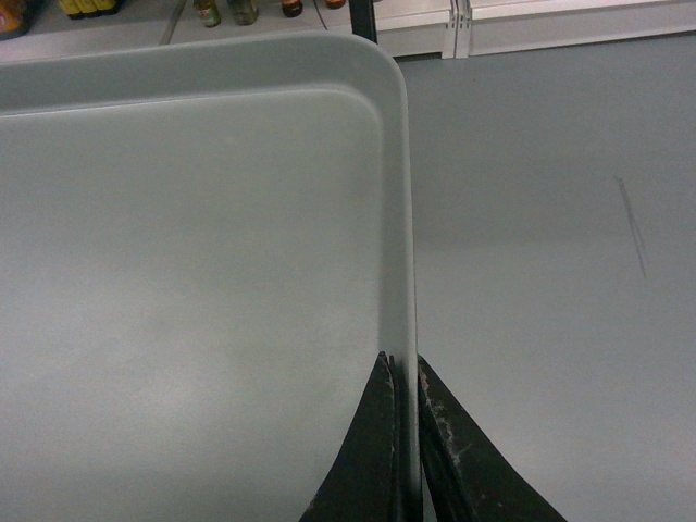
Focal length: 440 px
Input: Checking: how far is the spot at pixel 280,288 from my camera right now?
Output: 0.12 meters.
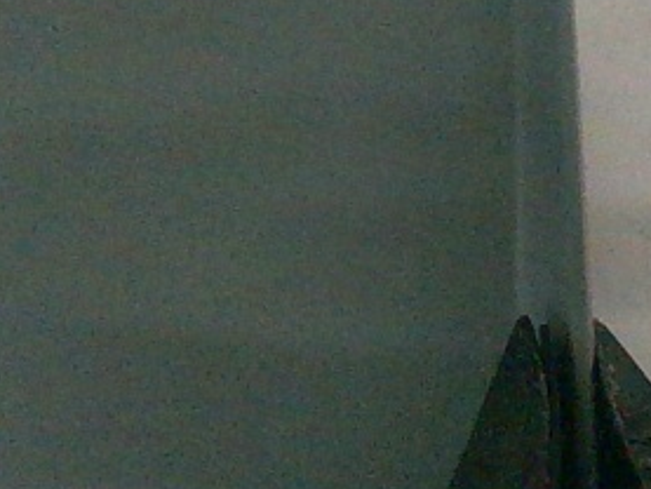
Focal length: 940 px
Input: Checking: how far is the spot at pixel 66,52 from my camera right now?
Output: 0.16 meters.
